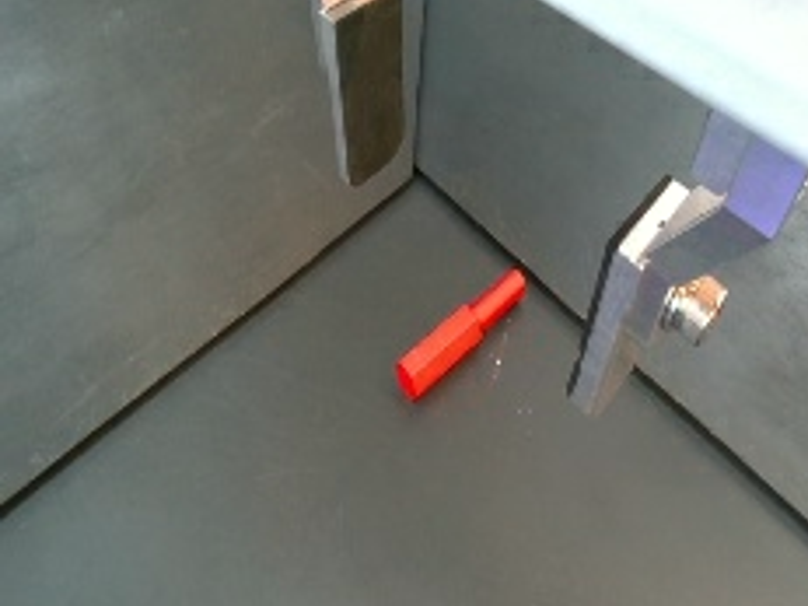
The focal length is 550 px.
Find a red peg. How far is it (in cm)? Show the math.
Pixel: (456, 338)
Edge pixels: (403, 385), (522, 276)
Size in the image = sqrt((522 - 403)**2 + (385 - 276)**2) = 161 px
Physical size ~ 10.1 cm
Distance from the camera = focal length * physical size / size in the image = 550 * 10.1 / 161 = 34.5 cm
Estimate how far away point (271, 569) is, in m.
0.295
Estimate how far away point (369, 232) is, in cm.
41.6
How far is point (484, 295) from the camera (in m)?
0.366
